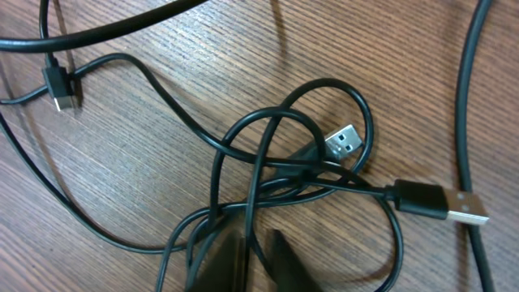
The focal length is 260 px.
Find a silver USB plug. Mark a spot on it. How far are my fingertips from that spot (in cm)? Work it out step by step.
Where the fingertips would meet: pixel (256, 242), depth ≈ 9.5 cm
Silver USB plug: pixel (345, 142), depth ≈ 11.3 cm
Forward = object depth - fingertip depth = 11.3 - 9.5 = 1.8 cm
Right of the fingertips ≈ 3.8 cm
Down from the fingertips ≈ -3.6 cm
Total distance = sqrt(forward^2 + right^2 + down^2) = sqrt(1.8^2 + 3.8^2 + (-3.6)^2) = 5.5 cm
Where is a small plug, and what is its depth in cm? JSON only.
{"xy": [60, 89], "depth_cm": 13.9}
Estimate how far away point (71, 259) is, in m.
0.158
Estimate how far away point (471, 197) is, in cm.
9.8
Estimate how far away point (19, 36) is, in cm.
15.1
